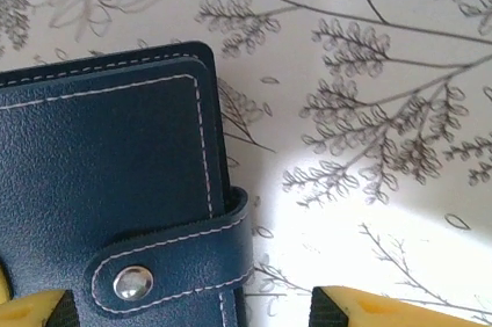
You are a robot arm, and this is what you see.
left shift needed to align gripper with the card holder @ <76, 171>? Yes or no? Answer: Yes
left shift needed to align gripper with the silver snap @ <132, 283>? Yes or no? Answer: Yes
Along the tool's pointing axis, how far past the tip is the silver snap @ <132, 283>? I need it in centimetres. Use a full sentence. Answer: In the gripper's forward direction, the gap from the tips to the silver snap @ <132, 283> measures 1.3 centimetres.
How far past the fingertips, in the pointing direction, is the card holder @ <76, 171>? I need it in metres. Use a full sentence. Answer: To be level with the card holder @ <76, 171>, the gripper must still advance 0.021 metres.
